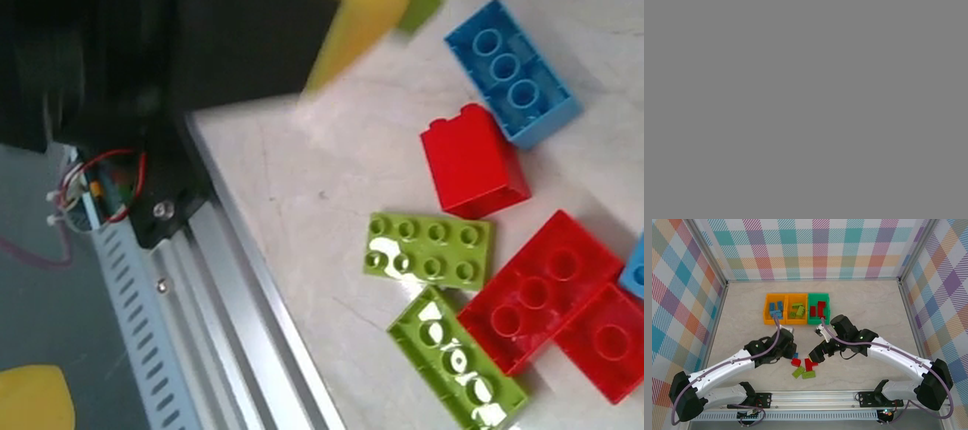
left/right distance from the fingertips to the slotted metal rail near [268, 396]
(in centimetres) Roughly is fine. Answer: 5 cm to the left.
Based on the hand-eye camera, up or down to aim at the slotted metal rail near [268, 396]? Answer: Down.
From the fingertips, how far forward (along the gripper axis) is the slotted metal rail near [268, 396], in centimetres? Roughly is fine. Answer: 16 cm.
